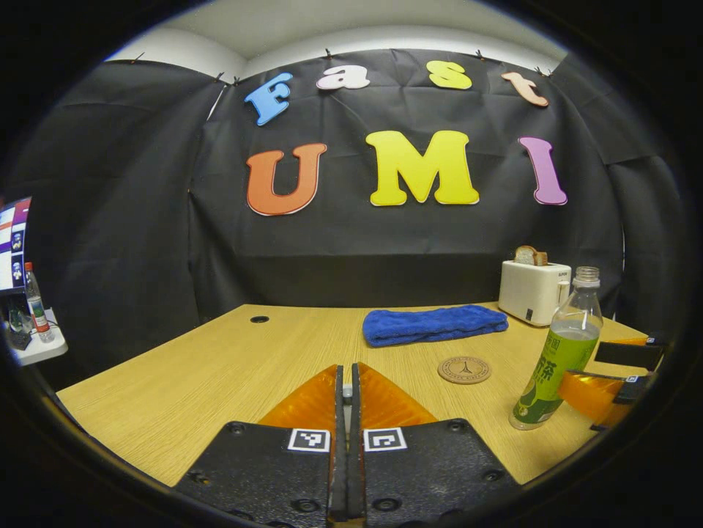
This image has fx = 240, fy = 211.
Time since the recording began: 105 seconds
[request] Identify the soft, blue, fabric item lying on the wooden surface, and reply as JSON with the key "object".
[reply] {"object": "towel"}
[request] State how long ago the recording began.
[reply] The recording began 105 seconds ago.
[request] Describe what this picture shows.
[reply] A fisheye view from a gripper shows a wooden table with several household items on it, in front of a black backdrop decorated with colorful letters.
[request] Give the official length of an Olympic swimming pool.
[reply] 50 meters
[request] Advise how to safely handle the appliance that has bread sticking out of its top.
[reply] Hold it by its sides and keep away from the slots on top, which may be hot.
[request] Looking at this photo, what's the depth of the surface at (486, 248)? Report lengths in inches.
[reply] 24.3
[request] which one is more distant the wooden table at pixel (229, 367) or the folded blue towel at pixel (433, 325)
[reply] folded blue towel
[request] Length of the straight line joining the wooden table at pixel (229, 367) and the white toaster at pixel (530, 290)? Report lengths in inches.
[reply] 25.4
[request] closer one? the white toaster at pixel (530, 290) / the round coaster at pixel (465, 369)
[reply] round coaster
